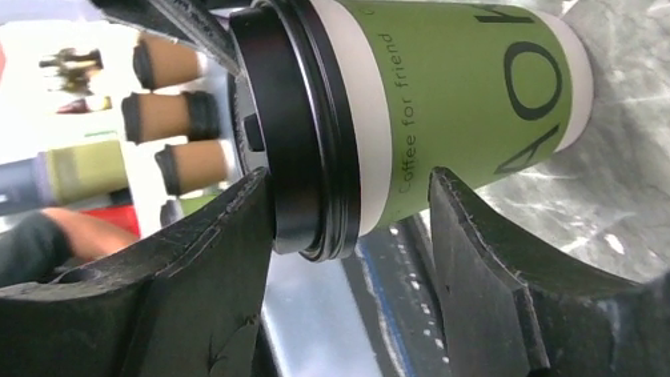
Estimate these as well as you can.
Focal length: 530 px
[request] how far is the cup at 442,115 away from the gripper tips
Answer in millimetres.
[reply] Around 32 mm.
